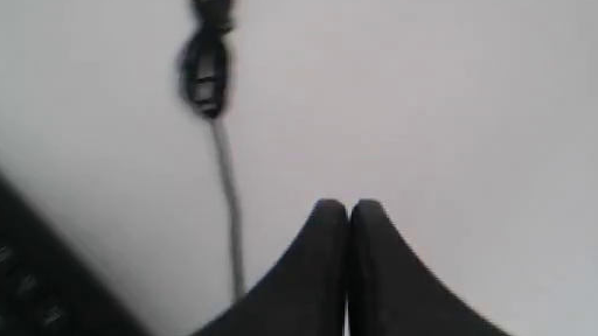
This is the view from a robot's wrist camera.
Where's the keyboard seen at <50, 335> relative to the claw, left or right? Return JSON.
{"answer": "left"}
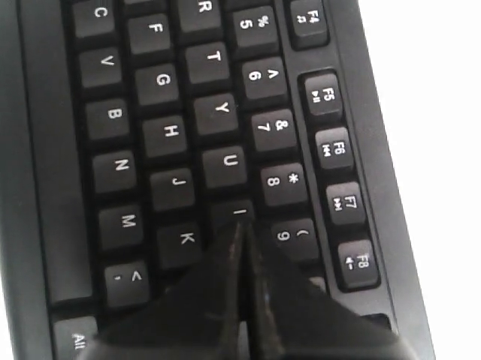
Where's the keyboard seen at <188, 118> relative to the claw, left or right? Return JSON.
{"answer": "left"}
